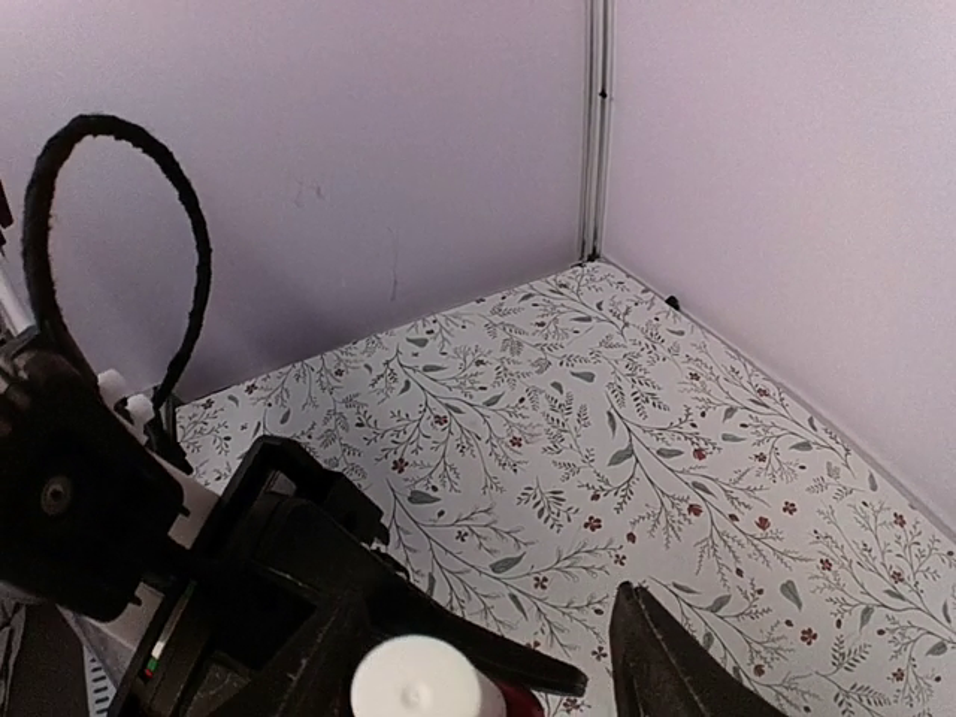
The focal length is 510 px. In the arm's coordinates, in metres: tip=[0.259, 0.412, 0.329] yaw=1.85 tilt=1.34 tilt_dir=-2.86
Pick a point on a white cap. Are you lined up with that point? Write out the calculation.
White cap: pixel (413, 675)
Going straight down, the gripper lands at: (489, 635)
Error right in the picture ≈ -0.006 m
Error up in the picture ≈ -0.025 m
Picture right, in the arm's axes = (cos(yaw), sin(yaw)) = (cos(1.85), sin(1.85)) = (-0.276, 0.961)
Picture up, in the arm's axes = (-sin(yaw), cos(yaw)) = (-0.961, -0.276)
Move = error right × picture right + error up × picture up = -0.006 × (-0.276, 0.961) + (-0.025) × (-0.961, -0.276) = (0.026, 0.001) m
New position = tip + move = (0.259, 0.412) + (0.026, 0.001) = (0.285, 0.413) m
Distance to move = √(0.026² + 0.001²) = 0.026 m
Lined up (within 0.02 m)? 0.026 ≥ 0.02, so no
